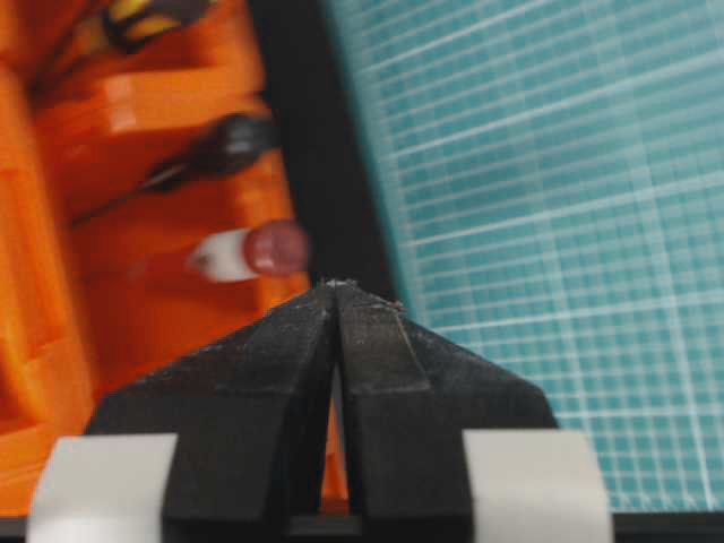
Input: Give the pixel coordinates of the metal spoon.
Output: no metal spoon visible
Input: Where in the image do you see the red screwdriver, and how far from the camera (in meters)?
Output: (255, 250), 0.229 meters
